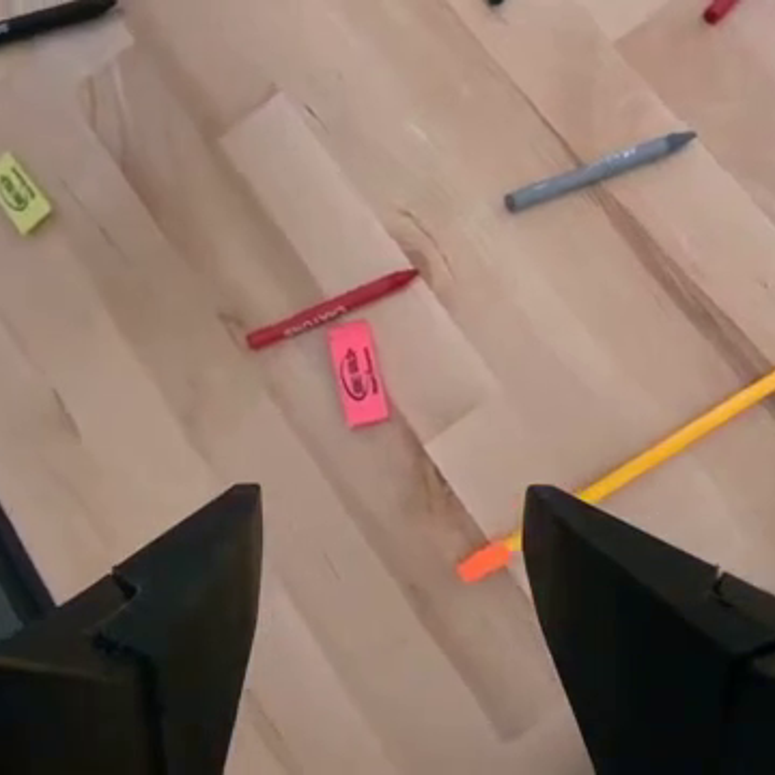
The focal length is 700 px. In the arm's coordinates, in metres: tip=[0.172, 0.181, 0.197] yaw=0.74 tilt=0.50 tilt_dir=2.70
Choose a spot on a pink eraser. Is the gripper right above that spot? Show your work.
Pink eraser: pixel (351, 336)
Where the gripper would land: (453, 481)
Offset right in the picture ≈ -0.048 m
Offset up in the picture ≈ 0.068 m
Picture right, in the arm's axes = (cos(yaw), sin(yaw)) = (cos(0.74), sin(0.74)) = (0.738, 0.674)
Picture up, in the arm's axes = (-sin(yaw), cos(yaw)) = (-0.674, 0.738)
Move = offset right · picture right + offset up · picture up = -0.048 · (0.738, 0.674) + 0.068 · (-0.674, 0.738) = (-0.081, 0.018) m
New position = tip + move = (0.172, 0.181) + (-0.081, 0.018) = (0.091, 0.199) m
Length of the move = √((-0.081)² + 0.018²) = 0.083 m
Lined up (within 0.02 m)? 0.083 ≥ 0.02, so no
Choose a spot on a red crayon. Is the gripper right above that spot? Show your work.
Red crayon: pixel (390, 283)
Where the gripper would land: (453, 481)
Offset right in the picture ≈ -0.028 m
Offset up in the picture ≈ 0.094 m
Picture right, in the arm's axes = (cos(yaw), sin(yaw)) = (cos(0.74), sin(0.74)) = (0.738, 0.674)
Picture up, in the arm's axes = (-sin(yaw), cos(yaw)) = (-0.674, 0.738)
Move = offset right · picture right + offset up · picture up = -0.028 · (0.738, 0.674) + 0.094 · (-0.674, 0.738) = (-0.084, 0.051) m
New position = tip + move = (0.172, 0.181) + (-0.084, 0.051) = (0.088, 0.232) m
Length of the move = √((-0.084)² + 0.051²) = 0.098 m
Lined up (within 0.02 m)? 0.098 ≥ 0.02, so no
